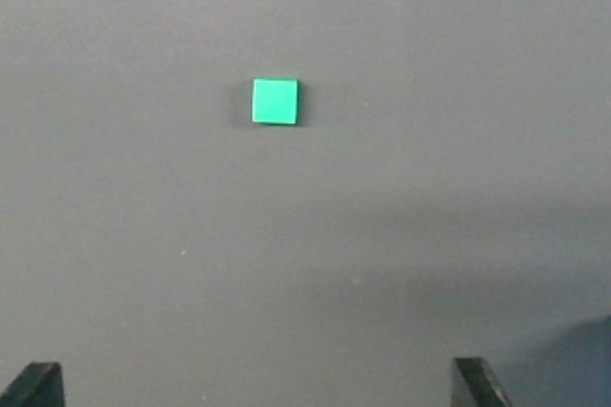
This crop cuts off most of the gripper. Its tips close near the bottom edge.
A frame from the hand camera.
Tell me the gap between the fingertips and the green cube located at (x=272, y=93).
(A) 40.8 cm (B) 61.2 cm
(A) 40.8 cm
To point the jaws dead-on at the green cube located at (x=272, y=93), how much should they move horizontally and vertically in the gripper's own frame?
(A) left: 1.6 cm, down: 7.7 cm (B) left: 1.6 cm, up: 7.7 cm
(B) left: 1.6 cm, up: 7.7 cm
